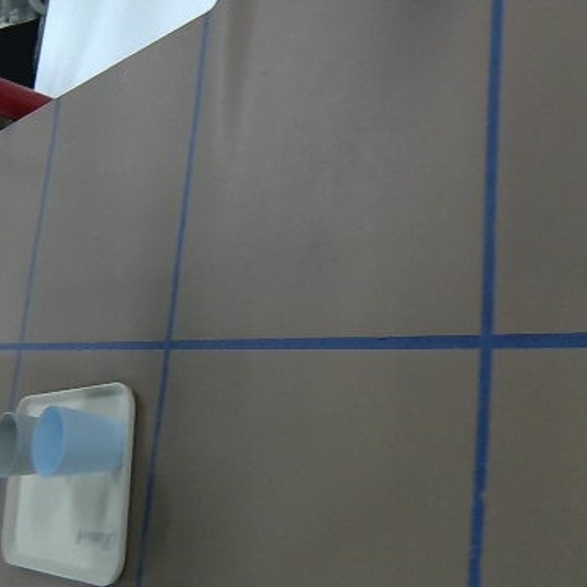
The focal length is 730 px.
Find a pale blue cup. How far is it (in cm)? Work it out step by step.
Location: (76, 443)
Opposite edges: (32, 441), (123, 441)
Span in pixels = 123 − 32 = 91 px
Physical span ≈ 10.1 cm
Depth = focal length × physical span ÷ span in pixels = 730 × 10.1 ÷ 91 = 81.0 cm
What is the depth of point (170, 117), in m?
0.88
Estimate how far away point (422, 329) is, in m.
0.54
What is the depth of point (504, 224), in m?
0.51
